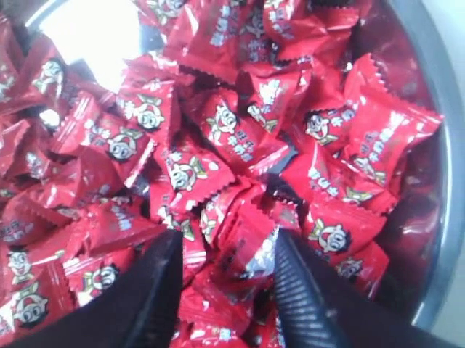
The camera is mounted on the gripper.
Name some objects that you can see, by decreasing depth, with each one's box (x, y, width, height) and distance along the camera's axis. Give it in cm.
- red wrapped candy: [0, 225, 86, 66]; 15.8 cm
- red wrapped candy: [0, 192, 70, 53]; 15.7 cm
- red wrapped candy: [52, 92, 103, 95]; 15.4 cm
- red wrapped candy: [28, 148, 95, 64]; 15.1 cm
- red wrapped candy: [0, 261, 74, 78]; 15.0 cm
- red wrapped candy: [190, 89, 98, 84]; 14.7 cm
- red wrapped candy: [155, 136, 80, 74]; 14.5 cm
- red wrapped candy: [65, 248, 70, 59]; 14.5 cm
- red wrapped candy: [238, 1, 33, 63]; 14.4 cm
- red wrapped candy: [281, 139, 116, 73]; 14.3 cm
- red wrapped candy: [302, 194, 84, 71]; 14.2 cm
- red wrapped candy: [77, 197, 89, 58]; 13.7 cm
- red wrapped candy: [336, 242, 53, 57]; 13.7 cm
- red wrapped candy: [243, 69, 58, 66]; 13.7 cm
- red wrapped candy: [164, 0, 83, 84]; 13.1 cm
- red wrapped candy: [264, 0, 95, 66]; 12.8 cm
- metal bowl: [27, 0, 438, 329]; 12.7 cm
- red wrapped candy: [341, 86, 102, 101]; 12.6 cm

